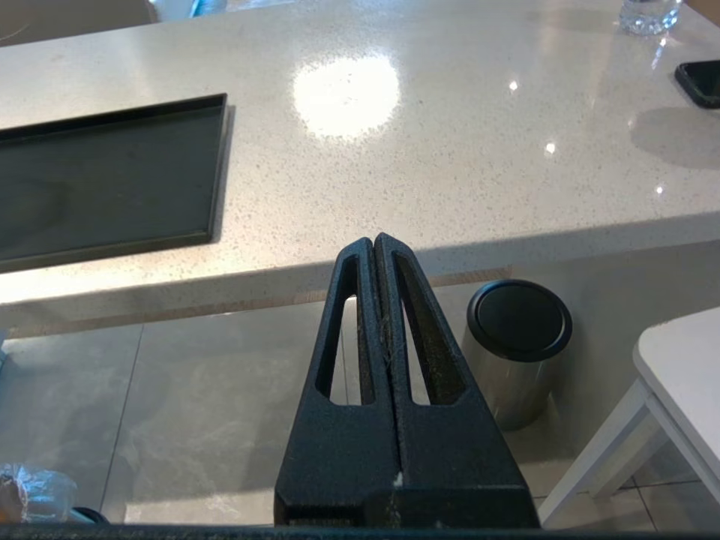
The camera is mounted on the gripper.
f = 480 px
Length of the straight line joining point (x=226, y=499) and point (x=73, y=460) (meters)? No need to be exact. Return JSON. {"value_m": 0.42}
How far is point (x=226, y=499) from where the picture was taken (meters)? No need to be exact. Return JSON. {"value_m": 1.05}
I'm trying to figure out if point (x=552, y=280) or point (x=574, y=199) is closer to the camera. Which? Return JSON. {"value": "point (x=574, y=199)"}
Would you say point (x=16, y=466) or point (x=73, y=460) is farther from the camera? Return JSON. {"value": "point (x=73, y=460)"}
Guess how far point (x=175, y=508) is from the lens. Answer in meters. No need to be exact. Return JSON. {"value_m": 1.05}
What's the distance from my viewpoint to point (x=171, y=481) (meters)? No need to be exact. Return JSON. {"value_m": 1.09}
